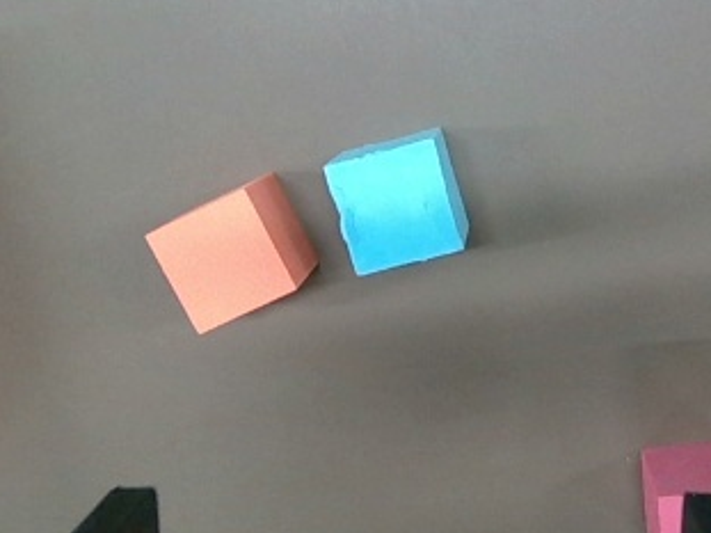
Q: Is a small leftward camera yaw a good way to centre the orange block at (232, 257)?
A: Yes
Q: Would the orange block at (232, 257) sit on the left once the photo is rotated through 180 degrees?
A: No
